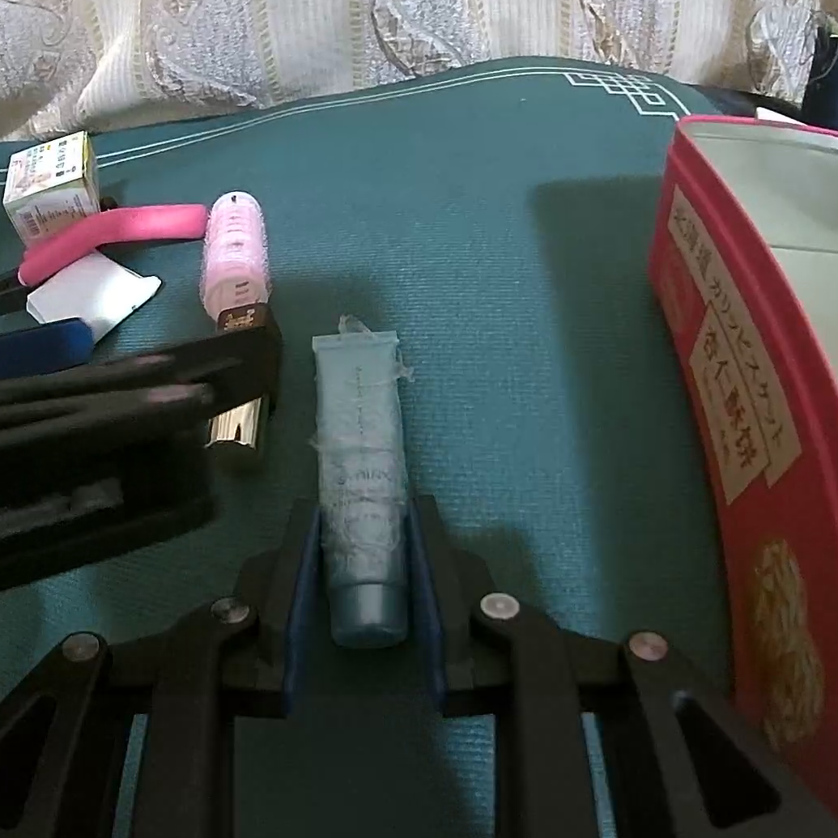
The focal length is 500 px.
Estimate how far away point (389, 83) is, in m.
0.344
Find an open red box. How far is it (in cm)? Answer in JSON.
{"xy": [742, 401], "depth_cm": 9.2}
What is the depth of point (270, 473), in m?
0.147
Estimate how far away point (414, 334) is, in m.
0.171
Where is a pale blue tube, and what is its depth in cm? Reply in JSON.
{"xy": [359, 417], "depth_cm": 13.6}
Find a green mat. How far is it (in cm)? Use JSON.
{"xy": [491, 287], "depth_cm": 17.8}
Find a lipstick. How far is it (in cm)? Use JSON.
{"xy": [241, 429], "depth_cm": 14.1}
